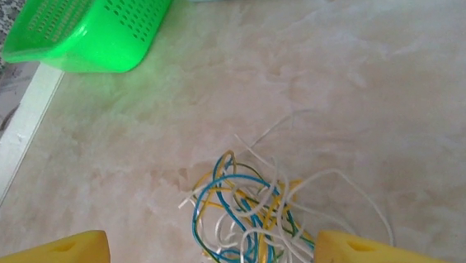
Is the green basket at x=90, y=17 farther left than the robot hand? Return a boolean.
true
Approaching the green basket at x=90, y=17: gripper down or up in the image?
up
